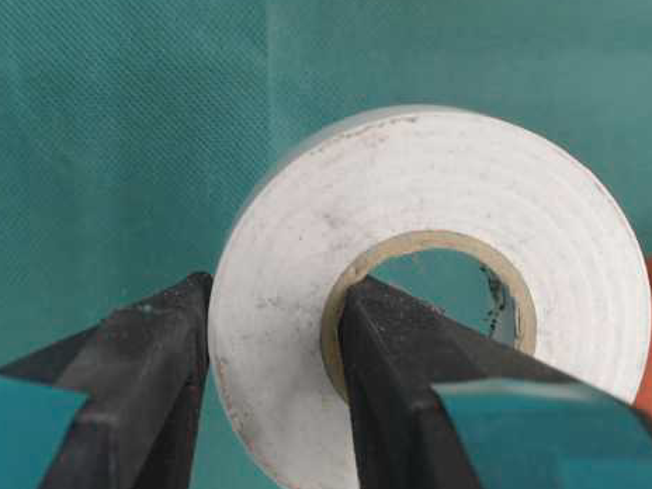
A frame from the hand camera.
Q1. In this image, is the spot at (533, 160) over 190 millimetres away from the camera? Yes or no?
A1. No

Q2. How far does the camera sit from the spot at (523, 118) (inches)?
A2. 9.9 inches

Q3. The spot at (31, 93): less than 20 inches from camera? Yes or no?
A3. Yes

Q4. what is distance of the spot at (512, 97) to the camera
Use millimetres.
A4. 251 millimetres

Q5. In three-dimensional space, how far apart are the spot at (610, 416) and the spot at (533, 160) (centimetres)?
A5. 5.2 centimetres

